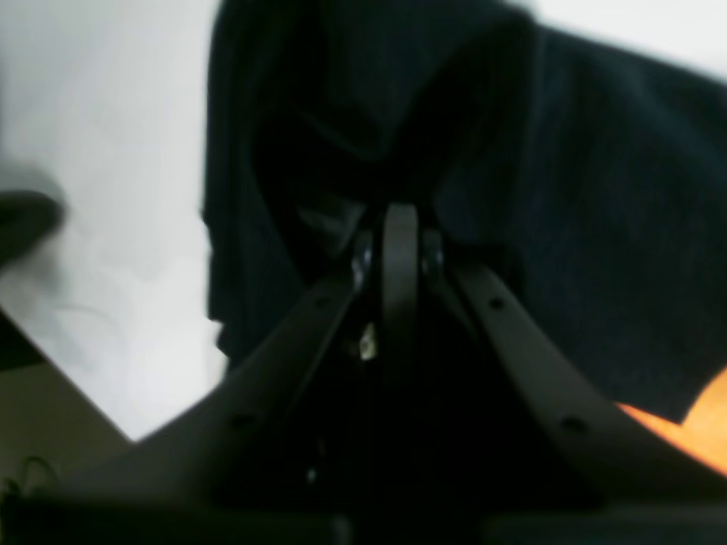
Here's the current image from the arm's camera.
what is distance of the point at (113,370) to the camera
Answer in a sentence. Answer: In this image, the depth of the point at (113,370) is roughly 26.9 centimeters.
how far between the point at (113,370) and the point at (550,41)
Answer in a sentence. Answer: From the point at (113,370) to the point at (550,41) it is 28.9 centimeters.
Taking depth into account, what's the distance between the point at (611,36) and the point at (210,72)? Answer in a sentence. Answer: distance from the point at (611,36) to the point at (210,72) is roughly 17.9 centimeters
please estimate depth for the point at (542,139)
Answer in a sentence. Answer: Looking through the camera, the point at (542,139) is about 13.9 centimeters away.
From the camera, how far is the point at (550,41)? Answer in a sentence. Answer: By my estimate, the point at (550,41) is 13.8 centimeters from the camera.
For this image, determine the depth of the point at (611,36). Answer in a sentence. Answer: The point at (611,36) has a depth from the camera of 13.5 centimeters.
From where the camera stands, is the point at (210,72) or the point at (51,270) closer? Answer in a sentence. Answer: Of the point at (210,72) and the point at (51,270), the one in front from the camera's view is the point at (210,72).
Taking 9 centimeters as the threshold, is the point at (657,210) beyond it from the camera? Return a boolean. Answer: true
